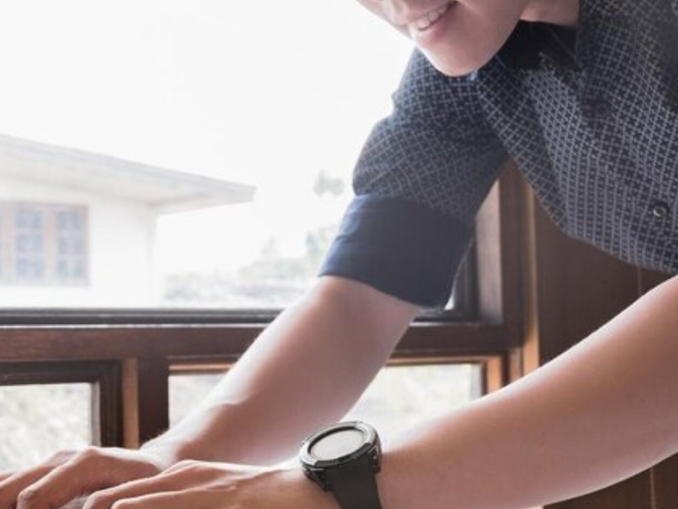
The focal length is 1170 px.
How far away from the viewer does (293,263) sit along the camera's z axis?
2049mm

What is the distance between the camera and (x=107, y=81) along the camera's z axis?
181cm

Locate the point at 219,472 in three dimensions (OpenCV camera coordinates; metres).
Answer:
(-0.08, 0.15, 0.80)

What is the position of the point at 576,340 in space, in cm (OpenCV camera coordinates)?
(45, 16, 223)

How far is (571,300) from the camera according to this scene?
2272mm

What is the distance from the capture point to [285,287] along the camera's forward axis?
203 centimetres

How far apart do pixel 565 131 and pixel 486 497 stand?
0.61 metres

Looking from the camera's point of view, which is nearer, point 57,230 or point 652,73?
point 652,73

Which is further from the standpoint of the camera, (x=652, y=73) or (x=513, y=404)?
(x=652, y=73)

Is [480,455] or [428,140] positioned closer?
[480,455]

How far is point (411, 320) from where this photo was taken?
1.41 metres

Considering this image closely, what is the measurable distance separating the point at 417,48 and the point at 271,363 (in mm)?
409

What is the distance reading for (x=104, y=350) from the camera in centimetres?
159

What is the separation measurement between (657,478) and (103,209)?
47.2 inches

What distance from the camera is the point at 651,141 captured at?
1.18 m

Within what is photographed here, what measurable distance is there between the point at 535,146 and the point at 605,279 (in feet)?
3.37

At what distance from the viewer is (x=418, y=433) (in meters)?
0.81

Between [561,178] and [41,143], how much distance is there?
782 millimetres

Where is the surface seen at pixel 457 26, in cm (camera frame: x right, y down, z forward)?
(11, -22, 115)

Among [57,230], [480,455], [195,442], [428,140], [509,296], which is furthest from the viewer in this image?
[509,296]

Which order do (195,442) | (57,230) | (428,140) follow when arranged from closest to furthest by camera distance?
(195,442), (428,140), (57,230)

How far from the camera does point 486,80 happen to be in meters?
1.35

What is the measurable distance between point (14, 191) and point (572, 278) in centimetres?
110
